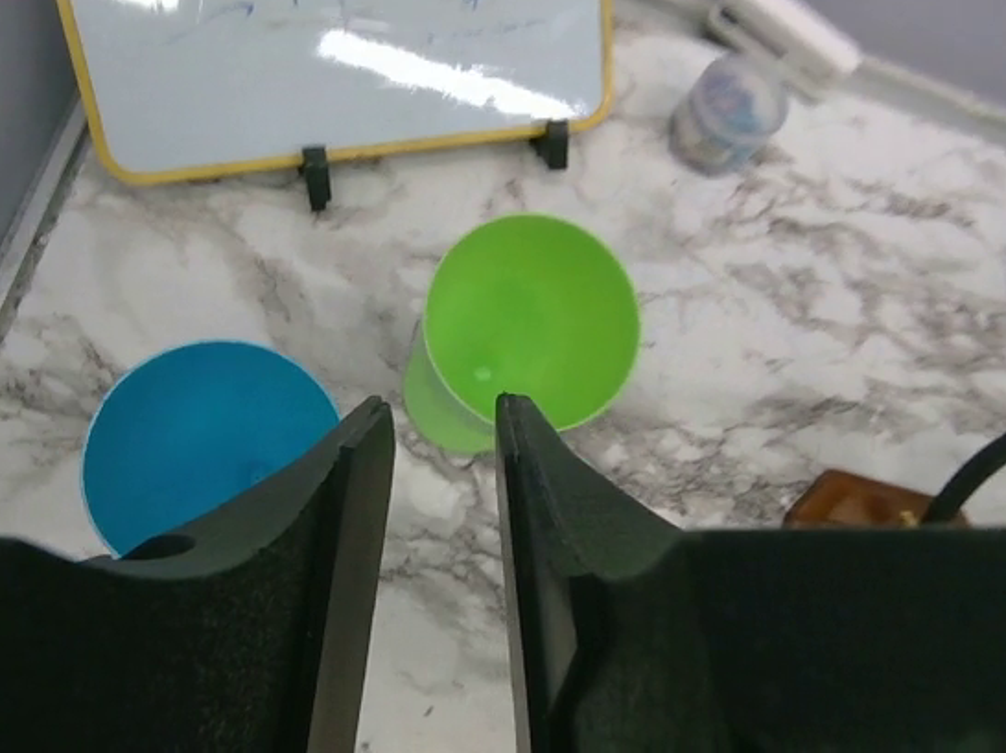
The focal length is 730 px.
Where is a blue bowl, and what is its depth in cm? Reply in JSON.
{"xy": [210, 417], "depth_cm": 29.5}
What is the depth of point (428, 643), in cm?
38.5
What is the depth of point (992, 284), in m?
0.505
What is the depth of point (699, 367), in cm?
45.1
